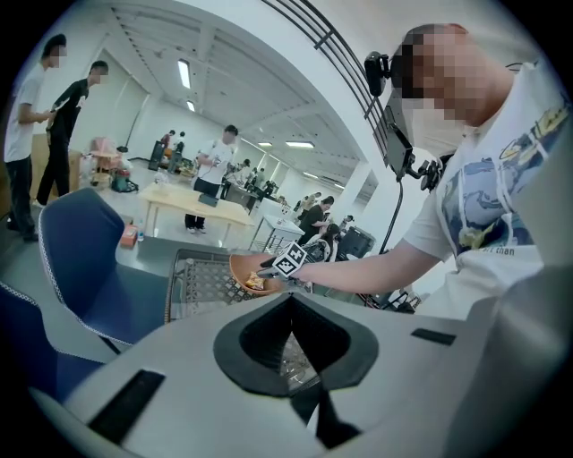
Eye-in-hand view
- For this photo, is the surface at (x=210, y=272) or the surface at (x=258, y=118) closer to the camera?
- the surface at (x=210, y=272)
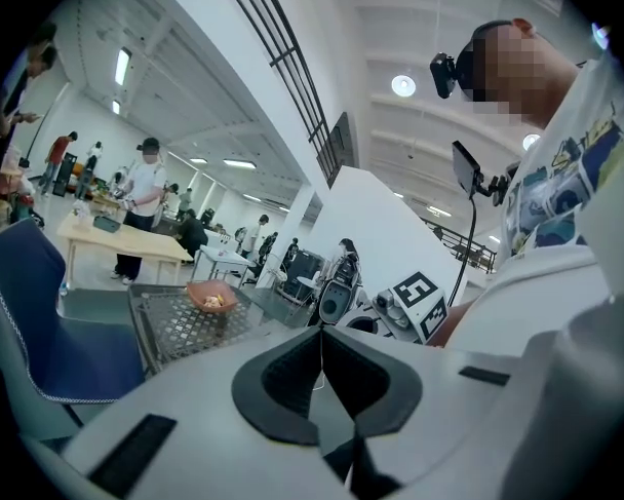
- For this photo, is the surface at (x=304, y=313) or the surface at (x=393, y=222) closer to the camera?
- the surface at (x=304, y=313)
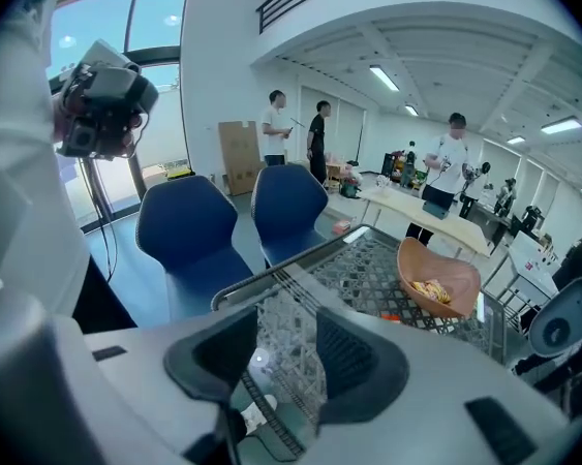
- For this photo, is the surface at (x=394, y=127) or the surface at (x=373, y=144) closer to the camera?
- the surface at (x=394, y=127)
